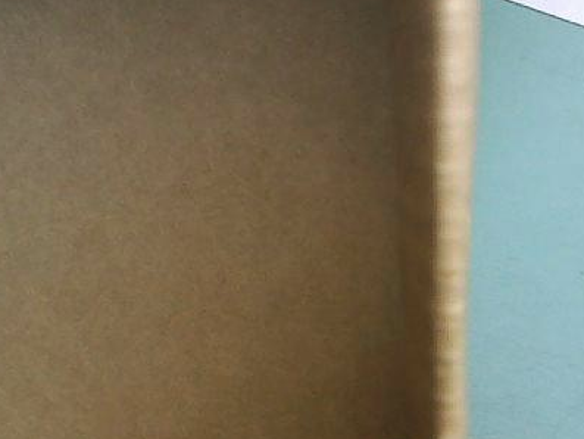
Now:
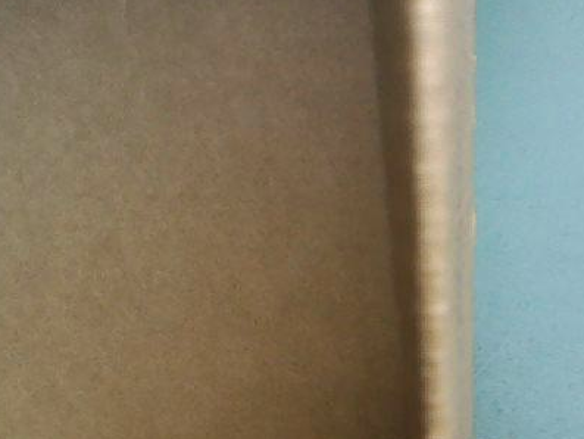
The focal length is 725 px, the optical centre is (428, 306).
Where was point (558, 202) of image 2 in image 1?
[506, 235]
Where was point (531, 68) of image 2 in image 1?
[484, 138]
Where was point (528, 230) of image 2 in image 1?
[483, 255]
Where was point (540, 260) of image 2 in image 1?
[493, 277]
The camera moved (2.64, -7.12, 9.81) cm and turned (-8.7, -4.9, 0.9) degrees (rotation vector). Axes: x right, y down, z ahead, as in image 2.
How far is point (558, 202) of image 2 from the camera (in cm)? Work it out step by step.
In image 1: (506, 235)
Lens distortion: small
Corrected for the turn = (506, 235) rotated by (8.7, 4.9, -0.9) degrees = (571, 118)
Disparity in y = 118 − 202 = -84 px
Pixels from centre = 118 − 306 = -188 px
Depth = (focal length × move down − pixels from centre × move ahead) ÷ disparity = (725 × (-7.12) − (-188) × 9.81) ÷ (-84) = (-5162 − (-1844.28)) ÷ (-84) = -3317.72 ÷ (-84) = 39.5 cm
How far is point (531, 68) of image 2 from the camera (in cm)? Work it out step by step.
In image 1: (484, 138)
Lens distortion: small
Corrected for the turn = (484, 138) rotated by (8.7, 4.9, -0.9) degrees = (548, 13)
Disparity in y = 13 − 68 = -55 px
Pixels from centre = 13 − 306 = -293 px
Depth = (focal length × move down − pixels from centre × move ahead) ÷ disparity = (725 × (-7.12) − (-293) × 9.81) ÷ (-55) = (-5162 − (-2874.33)) ÷ (-55) = -2287.67 ÷ (-55) = 41.6 cm
